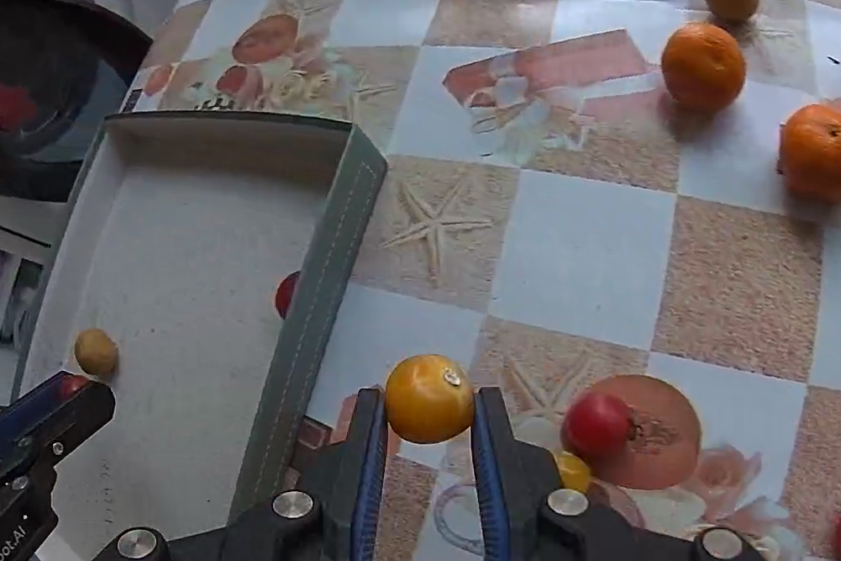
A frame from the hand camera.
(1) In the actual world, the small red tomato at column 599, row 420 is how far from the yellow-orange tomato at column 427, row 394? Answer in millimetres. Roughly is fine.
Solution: 79 millimetres
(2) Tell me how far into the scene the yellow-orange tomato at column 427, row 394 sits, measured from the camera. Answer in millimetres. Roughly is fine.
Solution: 112 millimetres
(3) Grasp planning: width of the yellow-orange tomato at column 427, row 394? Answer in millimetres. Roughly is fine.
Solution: 20 millimetres
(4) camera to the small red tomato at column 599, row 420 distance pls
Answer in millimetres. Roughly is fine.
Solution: 161 millimetres
